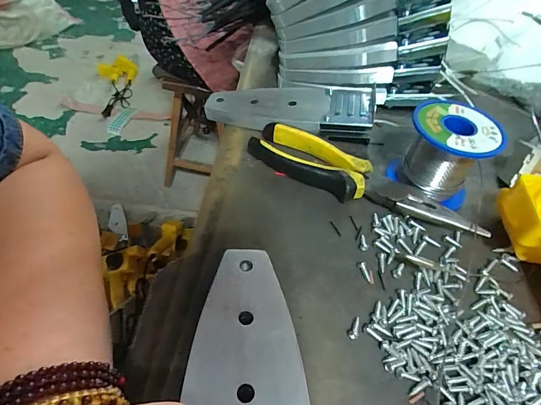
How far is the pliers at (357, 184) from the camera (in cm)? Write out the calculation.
Edge pixels: (262, 132), (487, 237)
Actual size parallel to the image plane ≈ 20.1 cm
Apparent size = √((487 - 262)² + (237 - 132)²) = 248 px
Focal length ≈ 350 px
Depth = focal length × actual size / apparent size = 350 × 20.1 / 248 = 28.4 cm
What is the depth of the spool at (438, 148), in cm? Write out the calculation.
Edge pixels: (473, 107), (427, 195)
Actual size parallel to the image plane ≈ 8.0 cm
Apparent size = √((473 - 427)² + (195 - 107)²) = 99 px
Depth = focal length × actual size / apparent size = 350 × 8.0 / 99 = 28.3 cm
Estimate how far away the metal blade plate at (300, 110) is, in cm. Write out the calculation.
Edge pixels: (204, 110), (374, 110)
Actual size parallel to the image plane ≈ 16.6 cm
Apparent size = 374 - 204 = 170 px
Depth = focal length × actual size / apparent size = 350 × 16.6 / 170 = 34.2 cm
